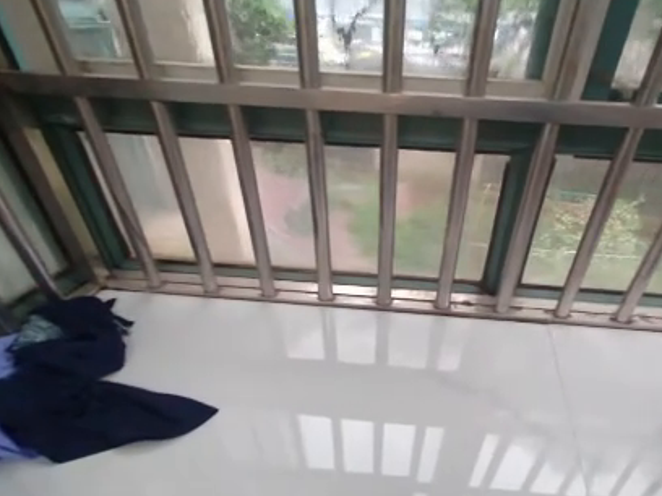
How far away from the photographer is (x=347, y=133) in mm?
707

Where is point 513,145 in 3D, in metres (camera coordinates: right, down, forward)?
(0.249, -0.182, 0.676)

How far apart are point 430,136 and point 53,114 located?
52.2 cm

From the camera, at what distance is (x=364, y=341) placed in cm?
94.7

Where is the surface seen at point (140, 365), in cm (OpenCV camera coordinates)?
(-39.1, 33.0, 109.3)

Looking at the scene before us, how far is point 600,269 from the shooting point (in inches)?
163.88

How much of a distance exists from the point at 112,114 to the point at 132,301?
39.1 cm

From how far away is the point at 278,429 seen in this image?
1.22 meters

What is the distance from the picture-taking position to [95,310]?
2.780ft

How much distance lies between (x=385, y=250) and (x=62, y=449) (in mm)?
530

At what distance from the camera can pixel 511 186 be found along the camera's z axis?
0.74 meters

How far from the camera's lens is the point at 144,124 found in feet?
2.61

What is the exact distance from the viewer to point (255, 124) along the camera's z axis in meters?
0.75

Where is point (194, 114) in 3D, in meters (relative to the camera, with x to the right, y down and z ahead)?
(-0.188, -0.250, 0.808)

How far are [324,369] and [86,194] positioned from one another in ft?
1.96

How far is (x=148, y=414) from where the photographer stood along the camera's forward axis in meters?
0.63
